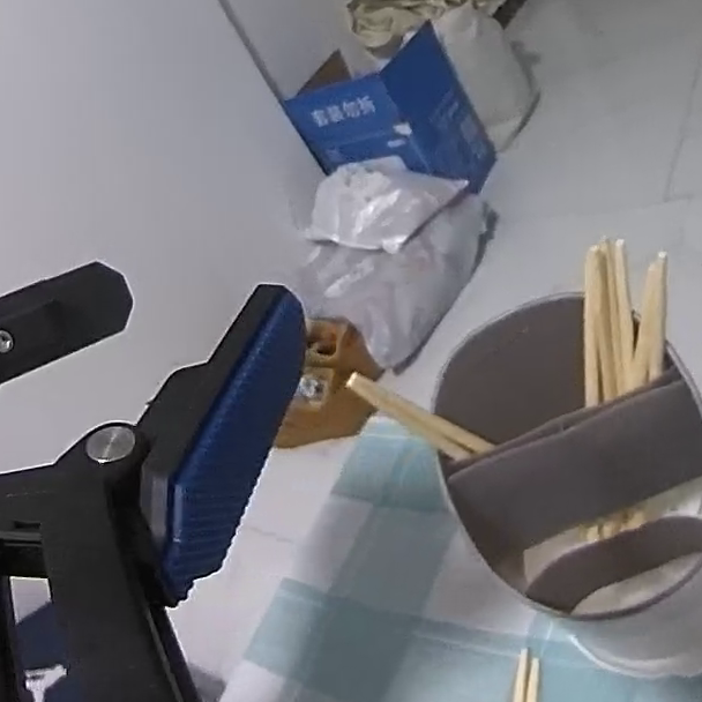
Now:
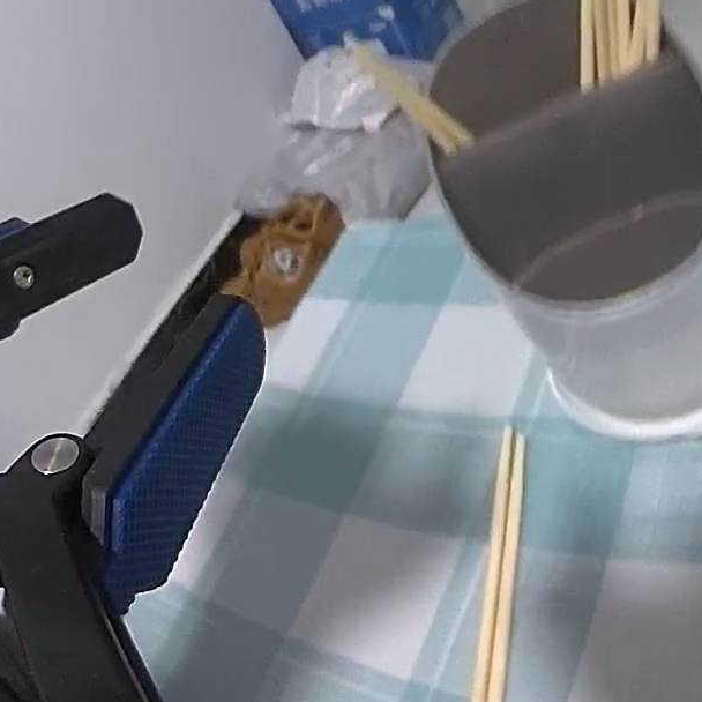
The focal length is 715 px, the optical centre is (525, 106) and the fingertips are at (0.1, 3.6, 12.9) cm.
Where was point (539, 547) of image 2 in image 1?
out of view
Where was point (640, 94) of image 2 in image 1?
[642, 410]
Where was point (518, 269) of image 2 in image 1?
[522, 576]
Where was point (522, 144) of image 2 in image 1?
[528, 456]
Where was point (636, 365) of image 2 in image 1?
[635, 640]
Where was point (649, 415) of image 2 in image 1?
[650, 663]
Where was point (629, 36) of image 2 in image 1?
[633, 355]
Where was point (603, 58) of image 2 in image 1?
[607, 377]
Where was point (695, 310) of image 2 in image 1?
[690, 604]
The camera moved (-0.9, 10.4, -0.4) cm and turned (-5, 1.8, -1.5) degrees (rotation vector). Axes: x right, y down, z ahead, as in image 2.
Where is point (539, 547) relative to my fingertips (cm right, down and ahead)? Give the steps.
Same point in image 1: out of view, so can't triangulate
Depth: about 26.7 cm
Right of the camera: about 0.6 cm
Down from the camera: about 19.1 cm
From the fingertips = (right, down, depth) - fingertips = (0.6, 19.1, 26.7) - (0.1, 3.6, 12.9) = (0.5, 15.5, 13.8) cm
Would the fingertips close on that exact spot? no
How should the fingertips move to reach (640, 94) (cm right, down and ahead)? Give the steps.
Same point in image 1: (642, 410)
Lens distortion: too large to triangulate
Depth: about 27.8 cm
Right of the camera = (x - centre x) * depth / focal length = (640 - 525) * 27.8 / 715 = 4.5 cm
Down from the camera = (y - centre y) * depth / focal length = (94 - 106) * 27.8 / 715 = -0.5 cm
From the fingertips = (right, down, depth) - fingertips = (4.5, -0.5, 27.8) - (0.1, 3.6, 12.9) = (4.4, -4.1, 14.9) cm
Would the fingertips close on that exact spot? no
